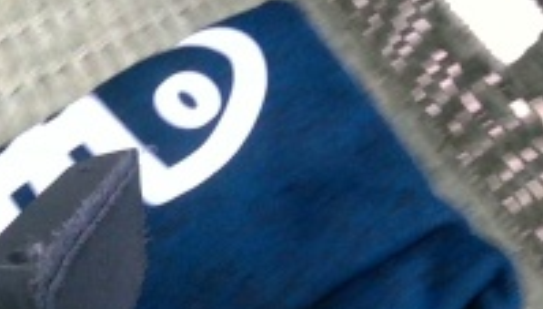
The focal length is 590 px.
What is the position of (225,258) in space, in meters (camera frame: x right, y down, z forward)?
(-0.016, 0.037, 0.213)

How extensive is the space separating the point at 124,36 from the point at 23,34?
0.142 ft

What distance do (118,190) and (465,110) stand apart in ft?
0.569

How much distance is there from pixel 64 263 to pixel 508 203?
0.663 ft

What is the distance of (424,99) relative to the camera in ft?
0.820

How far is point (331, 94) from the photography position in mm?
245

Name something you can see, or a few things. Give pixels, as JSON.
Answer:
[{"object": "navy cloth", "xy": [306, 274]}]

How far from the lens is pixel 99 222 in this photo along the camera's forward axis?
8.3 centimetres

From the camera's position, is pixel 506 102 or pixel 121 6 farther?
pixel 121 6

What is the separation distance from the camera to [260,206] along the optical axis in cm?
22.3

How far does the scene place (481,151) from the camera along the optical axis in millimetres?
234

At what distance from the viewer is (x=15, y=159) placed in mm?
232

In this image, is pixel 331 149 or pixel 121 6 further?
pixel 121 6

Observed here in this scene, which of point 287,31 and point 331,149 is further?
point 287,31

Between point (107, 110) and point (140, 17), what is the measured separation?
5.9cm

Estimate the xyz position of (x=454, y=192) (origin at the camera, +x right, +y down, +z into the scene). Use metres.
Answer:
(0.077, 0.016, 0.245)

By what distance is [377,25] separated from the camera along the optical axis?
25.6 cm

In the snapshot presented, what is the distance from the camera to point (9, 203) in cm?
22.5
